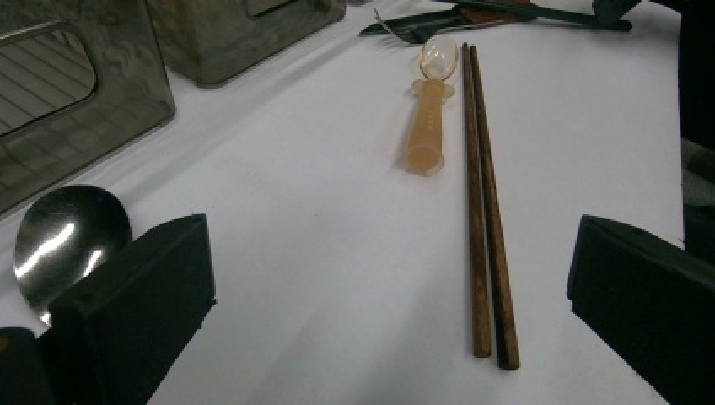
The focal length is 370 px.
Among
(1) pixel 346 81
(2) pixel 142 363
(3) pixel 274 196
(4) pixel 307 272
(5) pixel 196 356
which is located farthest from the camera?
(1) pixel 346 81

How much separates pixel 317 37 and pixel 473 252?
0.197 m

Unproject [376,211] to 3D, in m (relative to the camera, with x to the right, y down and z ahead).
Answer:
(0.009, 0.004, 0.177)

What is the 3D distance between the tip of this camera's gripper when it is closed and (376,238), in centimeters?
5.4

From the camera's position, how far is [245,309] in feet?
0.451

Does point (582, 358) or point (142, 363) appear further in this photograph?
point (582, 358)

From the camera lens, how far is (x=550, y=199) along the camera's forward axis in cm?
20.0

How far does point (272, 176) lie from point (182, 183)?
0.134 feet

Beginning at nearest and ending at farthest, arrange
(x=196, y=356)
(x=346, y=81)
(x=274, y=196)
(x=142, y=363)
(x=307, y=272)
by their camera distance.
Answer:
(x=142, y=363), (x=196, y=356), (x=307, y=272), (x=274, y=196), (x=346, y=81)

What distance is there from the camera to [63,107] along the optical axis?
5.70 inches

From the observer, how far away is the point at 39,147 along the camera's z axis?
144 mm

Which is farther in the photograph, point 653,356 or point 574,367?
point 574,367

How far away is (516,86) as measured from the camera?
0.272 metres

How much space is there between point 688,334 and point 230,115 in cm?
20.4

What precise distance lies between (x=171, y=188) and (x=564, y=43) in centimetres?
35.2

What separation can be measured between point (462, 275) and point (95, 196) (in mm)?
150

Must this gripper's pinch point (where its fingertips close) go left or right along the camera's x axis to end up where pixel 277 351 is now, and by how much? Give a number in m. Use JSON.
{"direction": "left", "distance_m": 0.038}

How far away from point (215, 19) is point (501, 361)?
0.209 meters

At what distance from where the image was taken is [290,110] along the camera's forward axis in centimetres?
21.5

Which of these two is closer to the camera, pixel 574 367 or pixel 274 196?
pixel 574 367

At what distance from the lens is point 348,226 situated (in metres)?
0.169

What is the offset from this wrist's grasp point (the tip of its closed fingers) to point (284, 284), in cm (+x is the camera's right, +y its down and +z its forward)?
(-3.9, 2.5, 3.3)

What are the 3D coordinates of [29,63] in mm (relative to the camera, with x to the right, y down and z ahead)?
(-179, -76, 199)

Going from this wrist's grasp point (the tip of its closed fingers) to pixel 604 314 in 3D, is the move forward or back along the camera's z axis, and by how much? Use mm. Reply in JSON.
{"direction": "back", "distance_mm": 37}

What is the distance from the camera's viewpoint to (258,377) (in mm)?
124

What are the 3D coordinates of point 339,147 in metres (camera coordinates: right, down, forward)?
(-0.010, -0.030, 0.201)

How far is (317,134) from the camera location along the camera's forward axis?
0.206 metres
